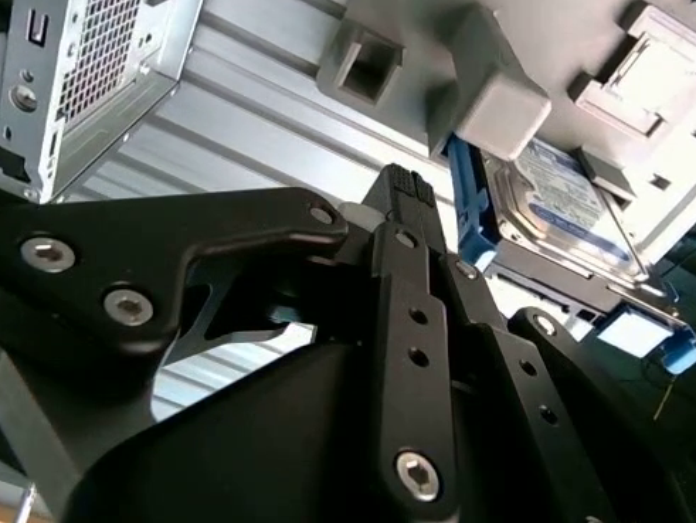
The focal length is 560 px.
How far back from point (512, 58) is the disk at (559, 209) along the optical axis? Reply in plain English.
=> That's about 4.6 centimeters.
Find the distance between the grey fixture block at (481, 72) and the camera. Reply in plain English.
=> Looks like 21.1 centimeters.
Which is farther out, point (115, 21) or point (272, 386)? Reply in plain English.
=> Point (115, 21), it's more distant.
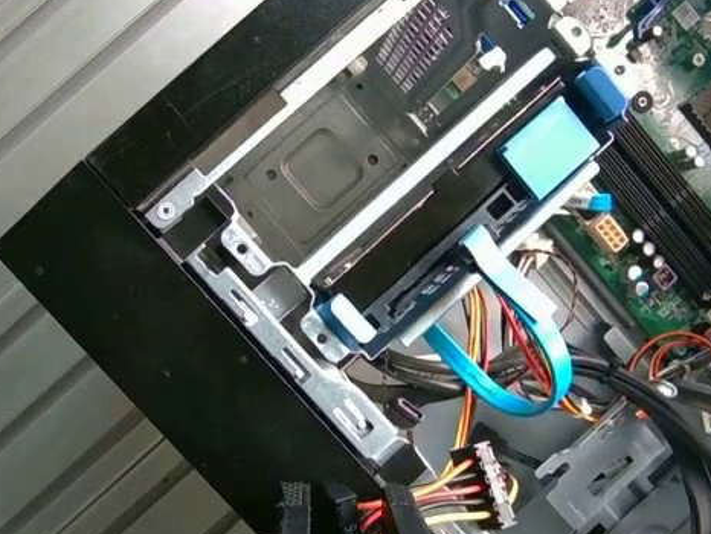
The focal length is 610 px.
How far back from point (707, 481) is point (99, 502) along the optical axis? Reply in plain English.
=> That's about 6.9 centimeters.
Find the distance between the disk at (460, 264) and the camera. Reply in plain English.
=> Looks like 18.9 centimeters.
Which is farther out, point (516, 276) or point (173, 450)? Reply in plain English.
=> Point (173, 450), it's more distant.
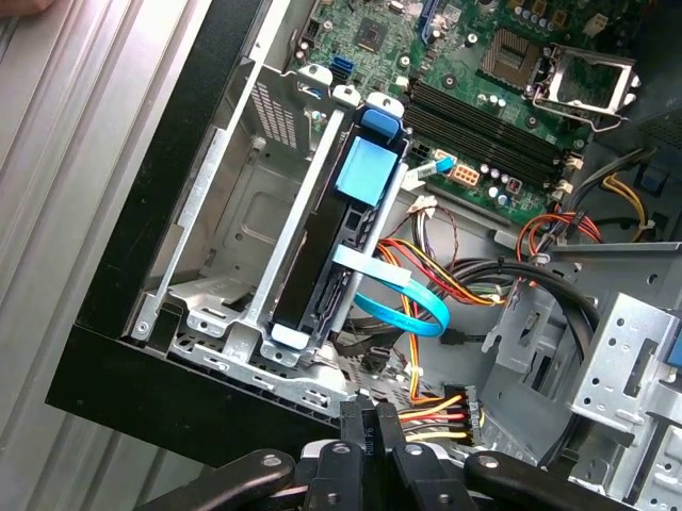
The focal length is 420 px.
How far back from the disk at (325, 250) is point (572, 303) along the optical axis? Reply in plain English.
=> That's about 6.7 centimeters.
Find the distance between the metal drive cage at (229, 213) and the camera. Reply in plain English.
=> Looks like 33.6 centimeters.
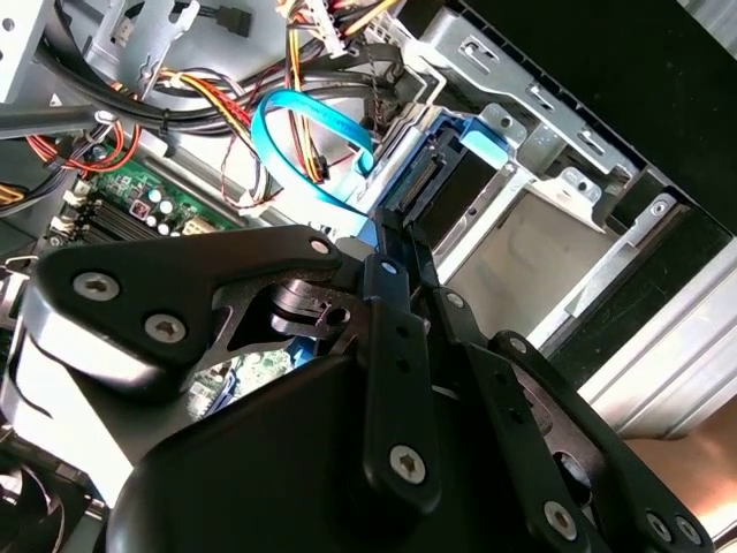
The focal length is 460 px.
How far back from point (409, 280) is the disk at (461, 179) along the optical axis? Reply in plain English.
=> That's about 3.0 centimeters.
Find the distance between point (601, 129) and the camera. Reply in plain English.
=> Looks like 14.0 centimeters.
